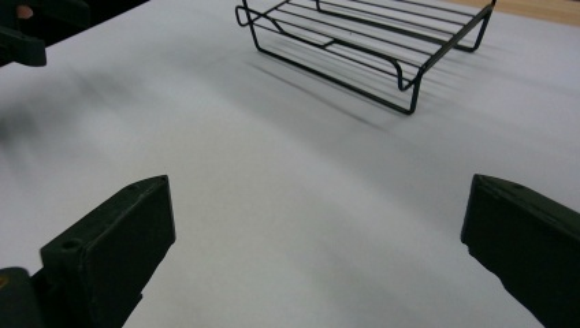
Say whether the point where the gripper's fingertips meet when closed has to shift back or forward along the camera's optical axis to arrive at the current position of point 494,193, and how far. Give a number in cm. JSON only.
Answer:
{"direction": "back", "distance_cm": 3.5}

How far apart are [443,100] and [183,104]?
24.1 centimetres

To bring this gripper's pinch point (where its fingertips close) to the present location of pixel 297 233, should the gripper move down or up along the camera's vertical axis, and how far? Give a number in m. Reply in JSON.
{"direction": "down", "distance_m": 0.038}

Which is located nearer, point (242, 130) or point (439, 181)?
point (439, 181)

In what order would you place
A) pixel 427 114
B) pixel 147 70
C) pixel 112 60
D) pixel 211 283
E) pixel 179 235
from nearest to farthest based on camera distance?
pixel 211 283, pixel 179 235, pixel 427 114, pixel 147 70, pixel 112 60

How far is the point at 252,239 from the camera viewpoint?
191 millimetres

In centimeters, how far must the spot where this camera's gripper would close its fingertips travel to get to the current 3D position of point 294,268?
8.3

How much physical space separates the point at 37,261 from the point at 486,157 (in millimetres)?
320

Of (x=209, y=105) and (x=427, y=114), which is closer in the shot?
(x=427, y=114)

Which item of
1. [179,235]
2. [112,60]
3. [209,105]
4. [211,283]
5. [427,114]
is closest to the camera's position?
[211,283]

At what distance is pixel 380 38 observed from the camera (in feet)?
1.04

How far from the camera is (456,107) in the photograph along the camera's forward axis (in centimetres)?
23.6

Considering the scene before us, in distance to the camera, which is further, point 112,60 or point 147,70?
point 112,60

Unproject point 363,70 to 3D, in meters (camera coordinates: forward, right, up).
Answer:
(0.287, 0.071, 0.090)

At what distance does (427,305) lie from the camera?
0.15 meters

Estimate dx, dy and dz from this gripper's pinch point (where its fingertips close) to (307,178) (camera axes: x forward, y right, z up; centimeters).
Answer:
(10.3, 0.4, -0.4)

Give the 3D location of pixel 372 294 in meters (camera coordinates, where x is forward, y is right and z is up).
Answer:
(0.159, 0.045, -0.070)

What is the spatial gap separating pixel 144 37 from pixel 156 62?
0.09 meters

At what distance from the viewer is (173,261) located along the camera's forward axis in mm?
191

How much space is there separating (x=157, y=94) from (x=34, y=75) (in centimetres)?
22.7

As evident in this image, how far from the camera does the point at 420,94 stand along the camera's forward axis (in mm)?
252

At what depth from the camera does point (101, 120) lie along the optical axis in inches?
12.11

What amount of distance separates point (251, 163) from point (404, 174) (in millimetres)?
113

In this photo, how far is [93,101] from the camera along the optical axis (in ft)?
1.10

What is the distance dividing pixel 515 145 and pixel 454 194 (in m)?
0.06

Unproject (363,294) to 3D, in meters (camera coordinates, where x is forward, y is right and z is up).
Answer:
(0.159, 0.040, -0.071)

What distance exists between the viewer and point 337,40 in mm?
317
